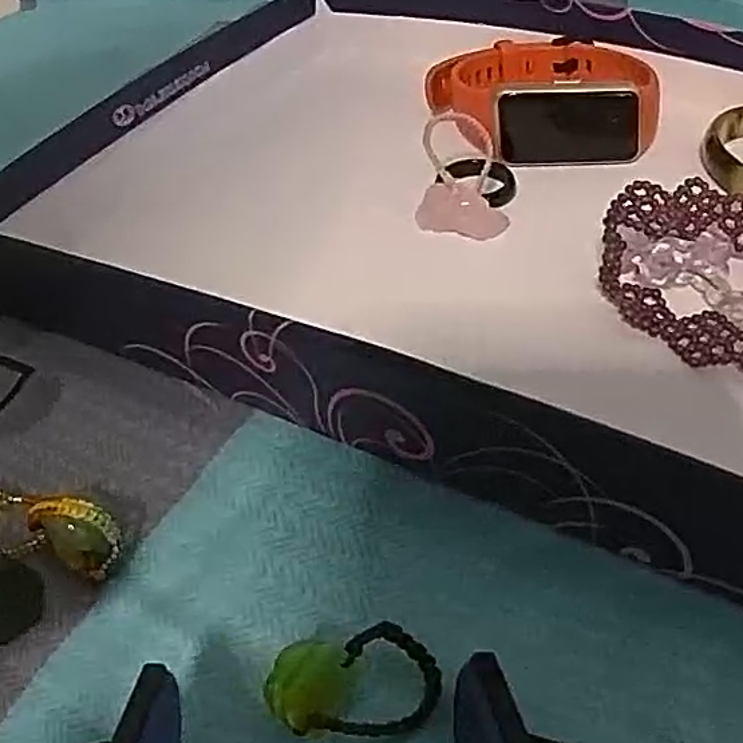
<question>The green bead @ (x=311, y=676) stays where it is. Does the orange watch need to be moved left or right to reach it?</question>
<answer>left</answer>
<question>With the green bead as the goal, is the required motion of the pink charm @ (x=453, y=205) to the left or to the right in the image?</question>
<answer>left</answer>
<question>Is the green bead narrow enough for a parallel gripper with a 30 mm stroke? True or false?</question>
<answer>true</answer>
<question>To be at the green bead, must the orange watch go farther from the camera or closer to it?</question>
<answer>closer</answer>
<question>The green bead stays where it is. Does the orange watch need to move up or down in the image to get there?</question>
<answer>down</answer>
